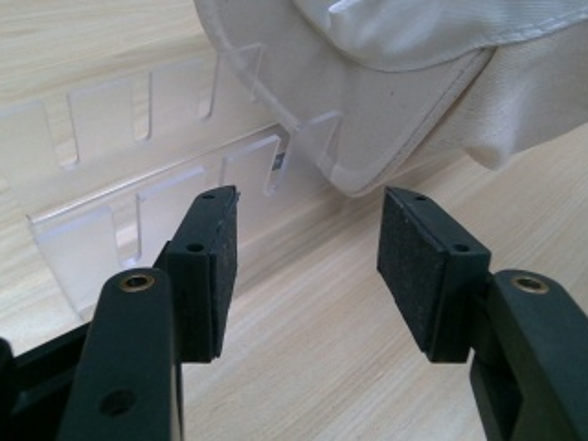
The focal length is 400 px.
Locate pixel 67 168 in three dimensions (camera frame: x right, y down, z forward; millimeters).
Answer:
(-113, -26, 194)

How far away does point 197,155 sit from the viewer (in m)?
0.247

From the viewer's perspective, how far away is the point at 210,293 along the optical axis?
8.2cm

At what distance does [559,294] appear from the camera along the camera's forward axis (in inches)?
2.81

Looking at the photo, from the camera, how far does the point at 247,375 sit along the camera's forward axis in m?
0.180

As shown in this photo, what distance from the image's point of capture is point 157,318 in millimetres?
64

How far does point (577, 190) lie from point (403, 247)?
280 mm

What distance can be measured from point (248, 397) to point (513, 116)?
6.36 inches

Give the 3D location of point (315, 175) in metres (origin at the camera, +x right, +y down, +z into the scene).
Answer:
(0.012, -0.026, 0.229)

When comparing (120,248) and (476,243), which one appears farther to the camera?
(120,248)

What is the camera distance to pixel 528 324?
0.210ft

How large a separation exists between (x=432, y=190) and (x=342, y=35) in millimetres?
138

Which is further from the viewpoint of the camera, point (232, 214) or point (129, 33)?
point (129, 33)

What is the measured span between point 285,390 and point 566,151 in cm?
30.6

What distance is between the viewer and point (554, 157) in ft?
1.063

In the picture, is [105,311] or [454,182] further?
[454,182]

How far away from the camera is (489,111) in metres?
0.156

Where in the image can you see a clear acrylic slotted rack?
(122,166)
